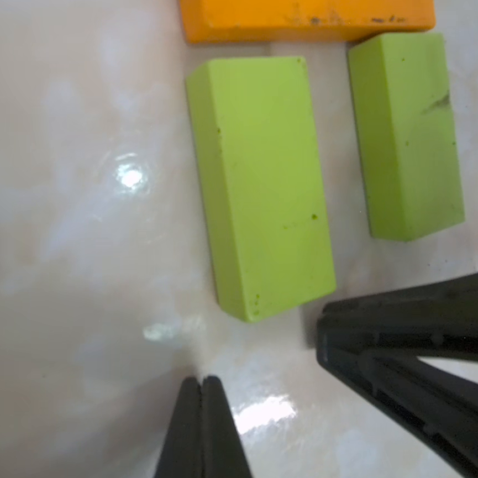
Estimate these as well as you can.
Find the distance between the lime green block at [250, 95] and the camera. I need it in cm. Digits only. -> 9.1
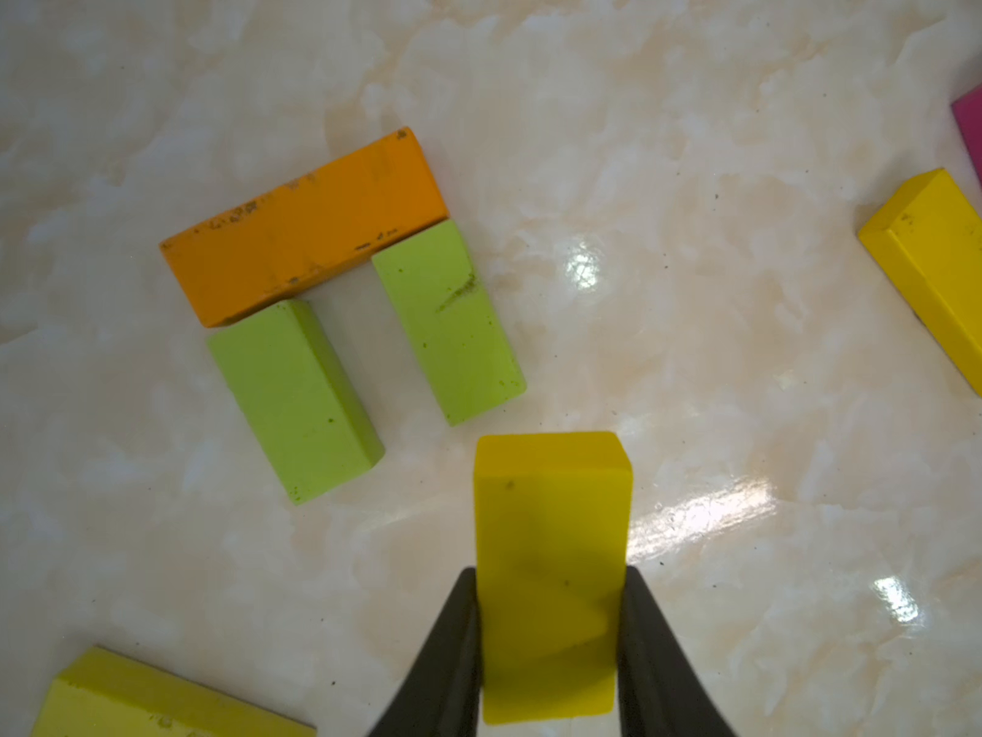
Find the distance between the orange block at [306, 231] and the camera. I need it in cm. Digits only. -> 13.3
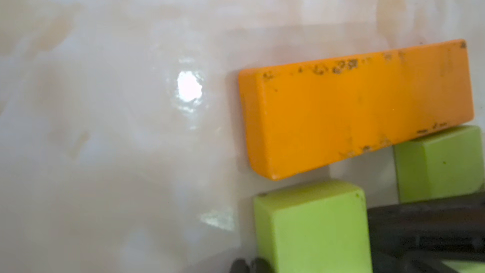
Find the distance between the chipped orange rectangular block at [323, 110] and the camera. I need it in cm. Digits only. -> 9.5
